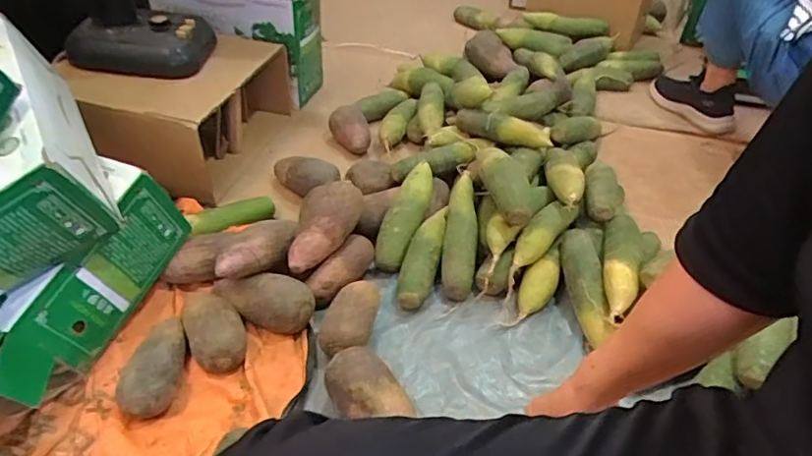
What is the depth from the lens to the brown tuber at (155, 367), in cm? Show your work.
Edges: (179, 318), (123, 413)
Actual size across the view ≈ 14.7 cm
Size in pixels = √((179 − 123)² + (413 − 318)²) = 110 px
Focal length ≈ 560 px
Distance = focal length × actual size / size in pixels = 560 × 14.7 / 110 = 74.8 cm
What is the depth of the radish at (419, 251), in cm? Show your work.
Edges: (441, 208), (413, 310)
Actual size across the view ≈ 17.3 cm
Size in pixels = √((441 − 413)² + (310 − 208)²) = 106 px
Distance = focal length × actual size / size in pixels = 560 × 17.3 / 106 = 91.4 cm
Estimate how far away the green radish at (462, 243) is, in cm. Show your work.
Edges: (467, 170), (455, 302)
Actual size across the view ≈ 21.5 cm
Size in pixels = √((467 − 455)² + (302 − 170)²) = 133 px
Distance = focal length × actual size / size in pixels = 560 × 21.5 / 133 = 90.5 cm
